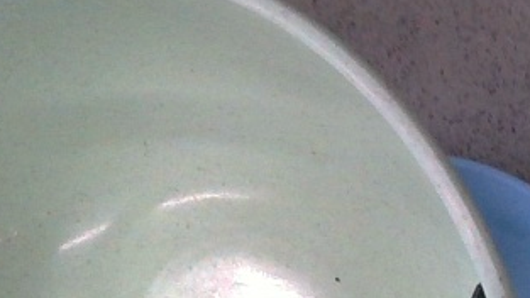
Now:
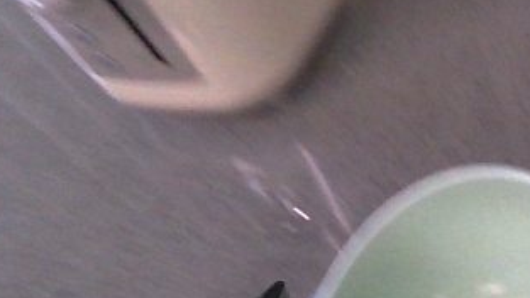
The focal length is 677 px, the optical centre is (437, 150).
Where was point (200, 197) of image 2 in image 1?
hidden
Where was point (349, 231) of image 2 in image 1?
hidden
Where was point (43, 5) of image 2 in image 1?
out of view
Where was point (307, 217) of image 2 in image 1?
hidden
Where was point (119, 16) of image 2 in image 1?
out of view
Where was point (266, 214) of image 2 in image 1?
hidden
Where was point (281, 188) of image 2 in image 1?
hidden
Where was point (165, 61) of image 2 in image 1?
out of view
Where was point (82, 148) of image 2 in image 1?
out of view
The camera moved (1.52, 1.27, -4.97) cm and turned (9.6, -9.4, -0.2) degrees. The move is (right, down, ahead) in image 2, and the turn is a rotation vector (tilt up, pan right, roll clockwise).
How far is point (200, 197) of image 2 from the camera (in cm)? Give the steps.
Match in image 1: hidden, so can't triangulate
Depth ≈ 37.9 cm
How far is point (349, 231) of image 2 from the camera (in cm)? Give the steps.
Match in image 1: hidden, so can't triangulate
Depth ≈ 34.1 cm
